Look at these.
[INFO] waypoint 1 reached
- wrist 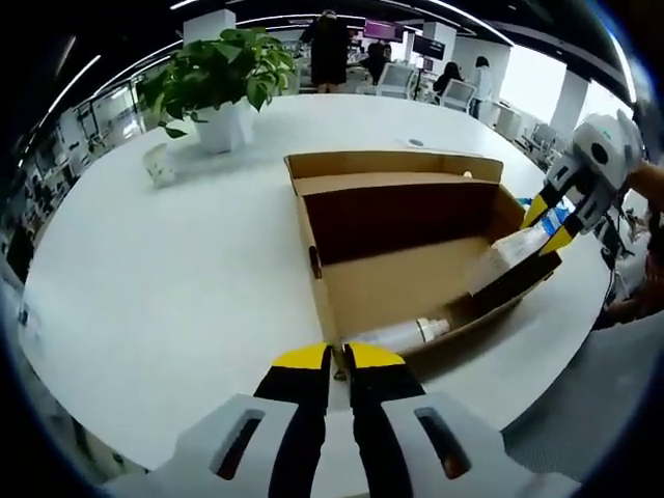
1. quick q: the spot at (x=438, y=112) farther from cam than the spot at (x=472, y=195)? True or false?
true
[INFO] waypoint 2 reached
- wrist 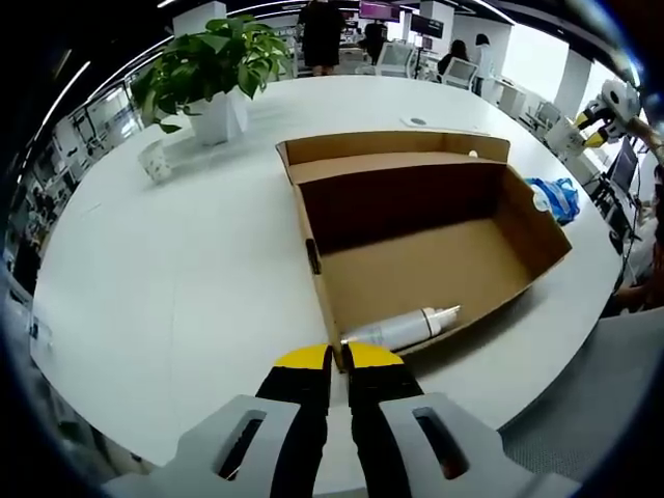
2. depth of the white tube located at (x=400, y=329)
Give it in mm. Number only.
176
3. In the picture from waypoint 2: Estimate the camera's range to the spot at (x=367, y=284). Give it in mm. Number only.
230
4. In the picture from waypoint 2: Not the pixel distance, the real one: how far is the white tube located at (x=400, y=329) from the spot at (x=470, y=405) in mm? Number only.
127
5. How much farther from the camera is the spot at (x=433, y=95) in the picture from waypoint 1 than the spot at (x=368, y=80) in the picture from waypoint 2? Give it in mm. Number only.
1693
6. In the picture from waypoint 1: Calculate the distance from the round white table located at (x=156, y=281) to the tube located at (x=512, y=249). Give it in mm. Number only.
419
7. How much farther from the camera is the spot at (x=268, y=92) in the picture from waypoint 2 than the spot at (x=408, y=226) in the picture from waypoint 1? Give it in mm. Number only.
376
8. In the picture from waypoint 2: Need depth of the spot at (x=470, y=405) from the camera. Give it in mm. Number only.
153
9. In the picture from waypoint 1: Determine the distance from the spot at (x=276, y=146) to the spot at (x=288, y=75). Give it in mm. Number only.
193
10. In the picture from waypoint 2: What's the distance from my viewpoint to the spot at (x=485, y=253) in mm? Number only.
250
